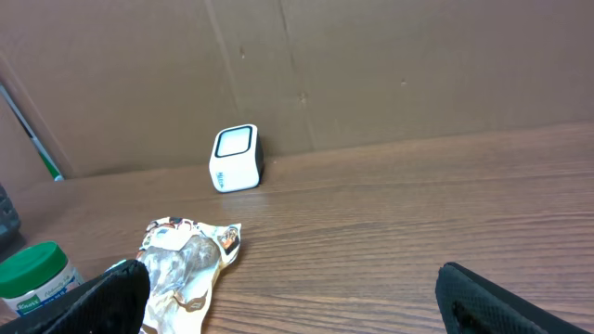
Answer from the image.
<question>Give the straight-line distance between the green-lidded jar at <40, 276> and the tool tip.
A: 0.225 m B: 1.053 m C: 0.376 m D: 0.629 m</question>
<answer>C: 0.376 m</answer>
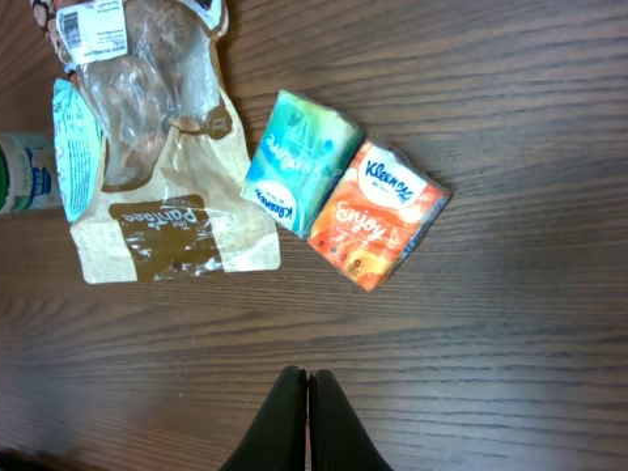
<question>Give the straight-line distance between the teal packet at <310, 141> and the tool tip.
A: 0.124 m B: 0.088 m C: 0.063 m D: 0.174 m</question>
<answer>D: 0.174 m</answer>
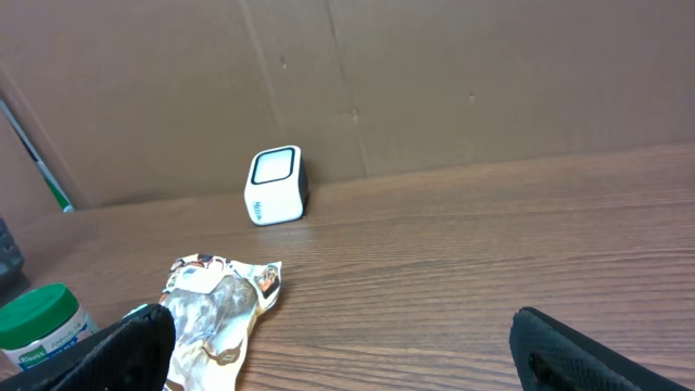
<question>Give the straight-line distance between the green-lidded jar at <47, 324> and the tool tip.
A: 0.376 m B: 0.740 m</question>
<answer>A: 0.376 m</answer>
